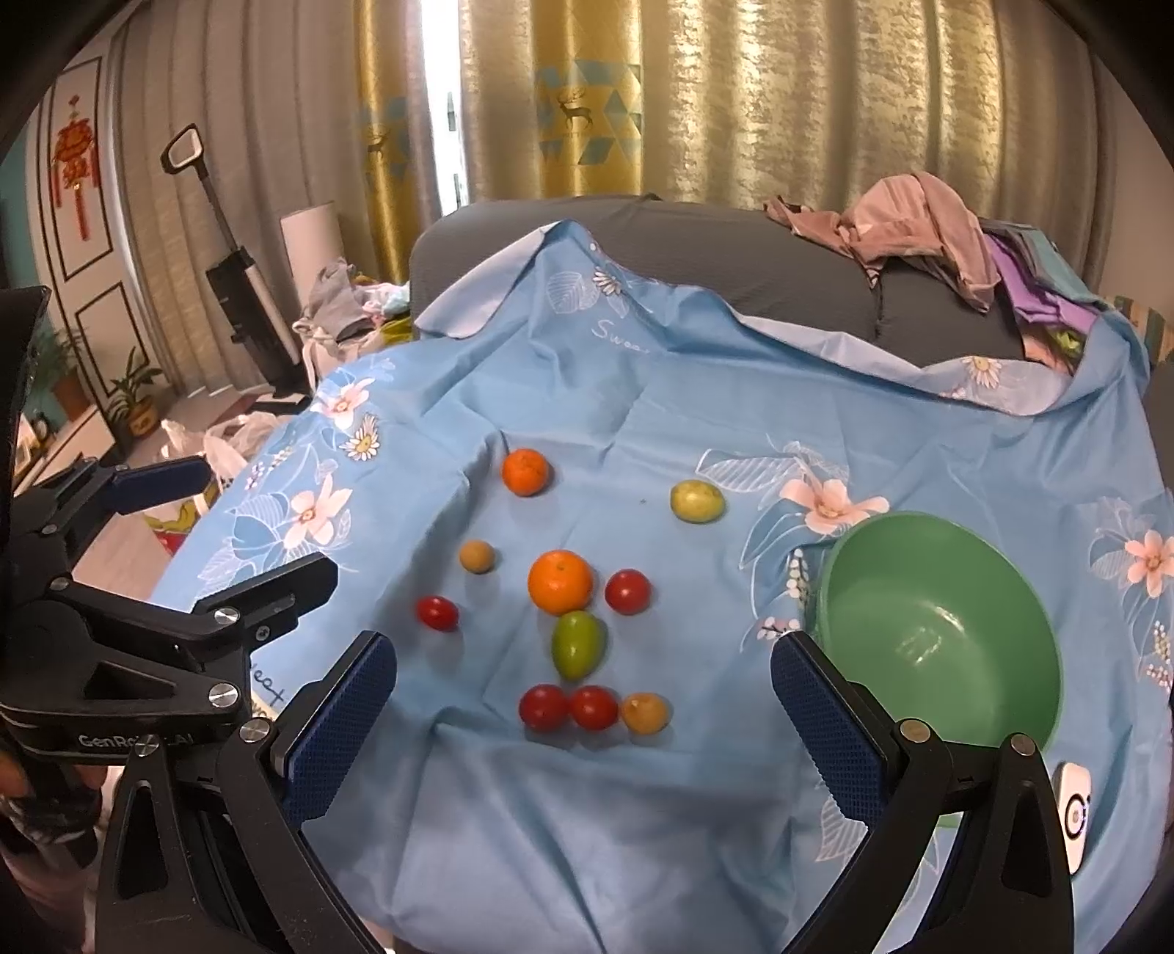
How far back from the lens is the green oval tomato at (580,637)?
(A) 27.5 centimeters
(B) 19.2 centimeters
(A) 27.5 centimeters

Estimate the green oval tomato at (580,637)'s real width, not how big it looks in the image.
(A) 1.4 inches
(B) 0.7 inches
(A) 1.4 inches

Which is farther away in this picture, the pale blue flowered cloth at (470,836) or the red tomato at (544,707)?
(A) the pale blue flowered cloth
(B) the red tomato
(B) the red tomato

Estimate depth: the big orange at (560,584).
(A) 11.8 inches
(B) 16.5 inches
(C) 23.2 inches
(A) 11.8 inches

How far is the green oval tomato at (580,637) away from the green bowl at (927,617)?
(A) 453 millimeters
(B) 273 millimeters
(B) 273 millimeters

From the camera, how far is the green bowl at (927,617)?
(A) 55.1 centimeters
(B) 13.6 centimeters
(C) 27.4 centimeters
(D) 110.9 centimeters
(C) 27.4 centimeters

